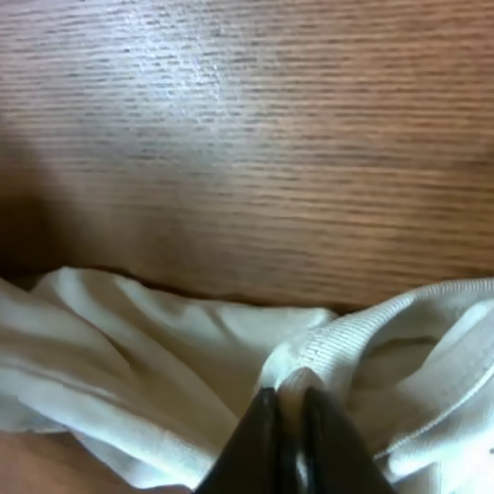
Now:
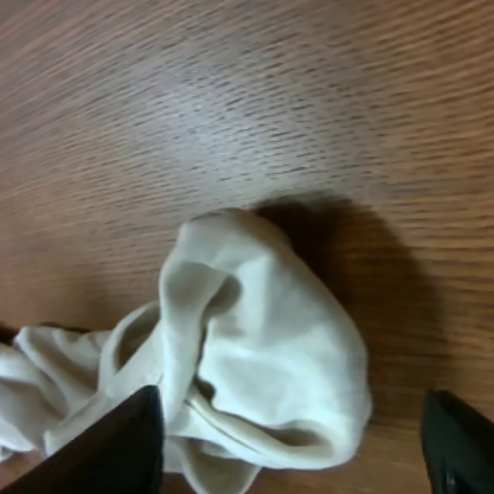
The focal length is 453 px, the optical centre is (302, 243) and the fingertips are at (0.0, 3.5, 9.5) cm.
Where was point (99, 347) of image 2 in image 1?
[241, 330]
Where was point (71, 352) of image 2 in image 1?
[177, 326]
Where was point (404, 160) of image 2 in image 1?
out of view
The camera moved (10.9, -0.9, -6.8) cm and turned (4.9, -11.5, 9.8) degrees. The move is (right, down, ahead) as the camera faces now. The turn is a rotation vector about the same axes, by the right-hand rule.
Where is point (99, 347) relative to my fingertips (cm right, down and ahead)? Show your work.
In image 1: (241, 330)
Lens distortion: small
Corrected for the turn = (241, 330) rotated by (-4.9, 11.5, -9.8) degrees = (351, 372)
Shift in x = 351 - 99 = 252 px
Pixels from centre = 351 - 302 = 49 px
Depth = (focal length * move right - pixels from centre * move ahead) / shift = (453 * 10.9 - 49 * (-6.8)) / 252 = (4937.7 - (-333.2)) / 252 = 5270.9 / 252 = 20.9 cm
Right of the camera = (x - centre x) * depth / focal length = (99 - 302) * 20.9 / 453 = -9.4 cm
Down from the camera = (y - centre y) * depth / focal length = (347 - 243) * 20.9 / 453 = 4.8 cm
From the fingertips = (right, down, depth) - fingertips = (-9.4, 4.8, 20.9) - (0.0, 3.5, 9.5) = (-9.4, 1.3, 11.4) cm
Between the fingers? no
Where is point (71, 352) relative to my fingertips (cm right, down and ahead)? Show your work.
In image 1: (177, 326)
Lens distortion: small
Corrected for the turn = (177, 326) rotated by (-4.9, 11.5, -9.8) degrees = (288, 376)
Shift in x = 288 - 71 = 217 px
Pixels from centre = 288 - 302 = -14 px
Depth = (focal length * move right - pixels from centre * move ahead) / shift = (453 * 10.9 - (-14) * (-6.8)) / 217 = (4937.7 - 95.2) / 217 = 4842.5 / 217 = 22.3 cm
Right of the camera = (x - centre x) * depth / focal length = (71 - 302) * 22.3 / 453 = -11.4 cm
Down from the camera = (y - centre y) * depth / focal length = (352 - 243) * 22.3 / 453 = 5.4 cm
From the fingertips = (right, down, depth) - fingertips = (-11.4, 5.4, 22.3) - (0.0, 3.5, 9.5) = (-11.4, 1.9, 12.8) cm
Between the fingers? no
